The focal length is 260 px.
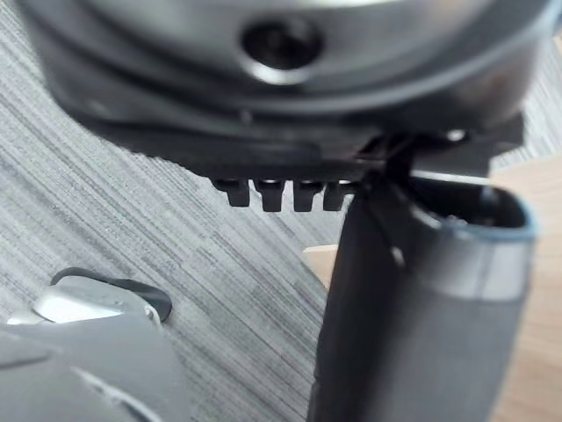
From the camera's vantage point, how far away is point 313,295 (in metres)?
0.67

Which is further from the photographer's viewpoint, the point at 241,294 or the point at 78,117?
the point at 241,294

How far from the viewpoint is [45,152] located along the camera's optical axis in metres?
0.45

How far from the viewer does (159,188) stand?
20.76 inches

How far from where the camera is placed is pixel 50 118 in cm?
45.4

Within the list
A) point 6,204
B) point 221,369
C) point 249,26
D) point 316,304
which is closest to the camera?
point 249,26

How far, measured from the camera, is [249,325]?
23.16 inches

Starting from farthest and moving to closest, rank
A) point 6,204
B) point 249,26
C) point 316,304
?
point 316,304 > point 6,204 > point 249,26

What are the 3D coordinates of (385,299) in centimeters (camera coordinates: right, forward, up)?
(1.6, 4.4, -1.2)

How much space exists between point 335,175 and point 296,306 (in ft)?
2.02

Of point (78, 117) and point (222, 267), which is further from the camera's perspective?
point (222, 267)

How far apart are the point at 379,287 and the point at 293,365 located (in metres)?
0.67

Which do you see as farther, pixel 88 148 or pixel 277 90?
pixel 88 148

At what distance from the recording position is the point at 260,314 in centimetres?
60.3

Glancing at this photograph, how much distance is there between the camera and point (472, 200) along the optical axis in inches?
1.77

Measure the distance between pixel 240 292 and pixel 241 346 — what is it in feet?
0.38

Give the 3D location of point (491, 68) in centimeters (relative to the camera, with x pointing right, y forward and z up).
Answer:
(3.3, 4.3, 2.6)

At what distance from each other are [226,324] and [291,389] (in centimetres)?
22.9

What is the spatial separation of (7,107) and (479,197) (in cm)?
66.5

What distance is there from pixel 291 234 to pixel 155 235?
1.001 ft

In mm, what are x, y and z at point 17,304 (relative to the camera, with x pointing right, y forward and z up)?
(-440, 410, -126)

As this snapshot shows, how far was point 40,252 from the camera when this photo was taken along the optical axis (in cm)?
43.1

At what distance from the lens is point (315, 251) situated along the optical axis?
0.56 meters
